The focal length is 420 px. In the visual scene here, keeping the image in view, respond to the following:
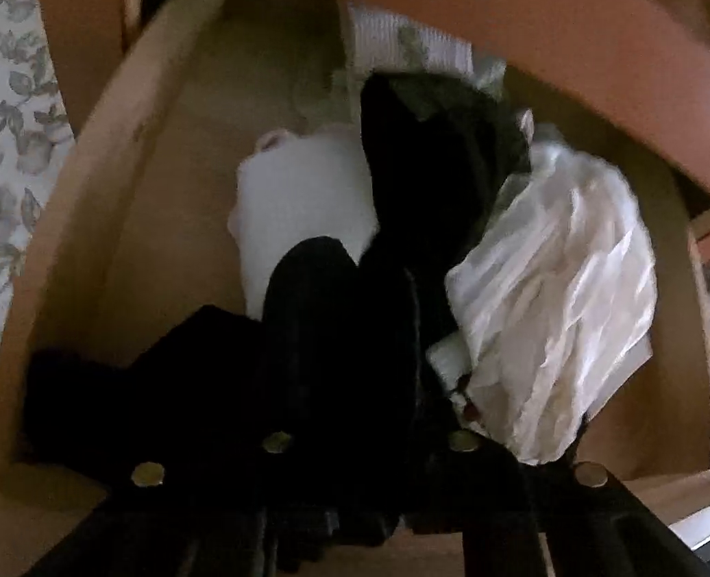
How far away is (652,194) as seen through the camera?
26.7 centimetres

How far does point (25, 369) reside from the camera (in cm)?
9.5

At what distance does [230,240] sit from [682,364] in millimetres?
294

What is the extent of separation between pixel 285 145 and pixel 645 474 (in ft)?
0.983

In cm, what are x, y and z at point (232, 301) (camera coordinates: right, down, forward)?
(-5.4, 0.6, 18.2)

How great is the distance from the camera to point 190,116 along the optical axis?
0.201m

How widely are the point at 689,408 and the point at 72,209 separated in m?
0.344

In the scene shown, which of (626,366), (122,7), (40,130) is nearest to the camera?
(122,7)

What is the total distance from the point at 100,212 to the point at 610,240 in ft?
0.689

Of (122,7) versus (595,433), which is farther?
(595,433)

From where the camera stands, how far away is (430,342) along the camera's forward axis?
16.1 centimetres

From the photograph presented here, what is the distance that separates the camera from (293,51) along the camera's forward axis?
9.27 inches

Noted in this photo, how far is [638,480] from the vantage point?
8.12 inches

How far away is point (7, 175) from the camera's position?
12.00 inches

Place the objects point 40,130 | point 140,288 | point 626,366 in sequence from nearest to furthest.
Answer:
point 140,288
point 626,366
point 40,130

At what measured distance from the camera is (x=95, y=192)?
0.128 meters

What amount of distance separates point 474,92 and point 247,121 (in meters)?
0.128

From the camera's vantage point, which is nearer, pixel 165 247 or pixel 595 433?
pixel 165 247

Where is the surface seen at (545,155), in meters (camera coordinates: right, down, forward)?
(0.093, -0.063, 0.182)

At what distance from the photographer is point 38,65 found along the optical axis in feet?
1.123

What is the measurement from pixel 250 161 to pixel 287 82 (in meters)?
0.092

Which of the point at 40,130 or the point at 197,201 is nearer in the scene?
the point at 197,201

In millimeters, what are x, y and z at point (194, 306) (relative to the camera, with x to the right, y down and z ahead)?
(-70, 9, 175)
